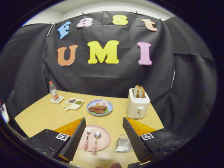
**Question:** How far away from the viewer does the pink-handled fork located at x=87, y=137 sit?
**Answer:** Around 26.4 cm.

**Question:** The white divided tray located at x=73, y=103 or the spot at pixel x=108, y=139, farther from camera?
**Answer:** The white divided tray located at x=73, y=103 is farther.

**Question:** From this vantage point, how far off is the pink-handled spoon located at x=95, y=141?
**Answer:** Around 25.0 cm.

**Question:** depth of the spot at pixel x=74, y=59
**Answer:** About 74.7 cm.

